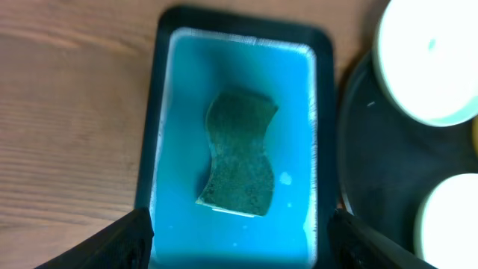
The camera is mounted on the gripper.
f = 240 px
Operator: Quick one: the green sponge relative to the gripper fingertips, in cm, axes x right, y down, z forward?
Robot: [-0.2, 2.0, 13.5]
